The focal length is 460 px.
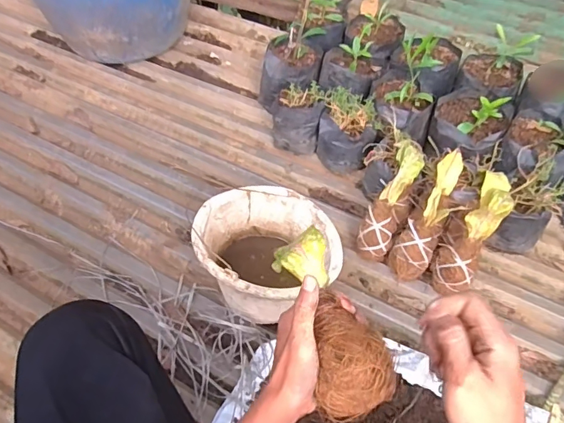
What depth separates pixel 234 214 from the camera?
84.9 cm

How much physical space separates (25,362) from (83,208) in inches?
25.30

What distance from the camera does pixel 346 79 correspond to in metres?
1.073

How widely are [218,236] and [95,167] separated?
43.3cm

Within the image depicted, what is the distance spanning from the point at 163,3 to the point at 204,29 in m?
0.257

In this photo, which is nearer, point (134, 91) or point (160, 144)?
point (160, 144)

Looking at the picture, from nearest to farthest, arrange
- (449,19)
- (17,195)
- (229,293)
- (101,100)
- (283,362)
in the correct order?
(283,362)
(229,293)
(17,195)
(101,100)
(449,19)

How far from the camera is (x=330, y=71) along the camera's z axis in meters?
1.088

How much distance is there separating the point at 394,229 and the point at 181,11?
35.64 inches

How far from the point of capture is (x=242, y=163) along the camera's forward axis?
112.2 centimetres

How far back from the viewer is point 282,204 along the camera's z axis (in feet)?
2.733

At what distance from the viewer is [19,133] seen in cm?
114.4

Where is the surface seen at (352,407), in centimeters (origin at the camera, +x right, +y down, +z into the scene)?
(6.3, 17.5, 39.9)

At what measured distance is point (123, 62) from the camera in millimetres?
1330

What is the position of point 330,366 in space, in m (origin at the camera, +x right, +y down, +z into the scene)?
(0.043, 0.140, 0.401)

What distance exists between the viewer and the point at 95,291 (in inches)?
34.73

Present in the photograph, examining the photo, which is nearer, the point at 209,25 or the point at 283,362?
the point at 283,362

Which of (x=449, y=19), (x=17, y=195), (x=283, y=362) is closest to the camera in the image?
(x=283, y=362)

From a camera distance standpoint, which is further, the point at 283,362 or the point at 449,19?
the point at 449,19

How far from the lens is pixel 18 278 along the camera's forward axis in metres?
0.892

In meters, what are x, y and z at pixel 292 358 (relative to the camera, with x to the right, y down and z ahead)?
(0.009, 0.133, 0.403)

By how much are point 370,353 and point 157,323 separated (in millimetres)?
520

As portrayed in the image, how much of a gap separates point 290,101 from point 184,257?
1.405 feet
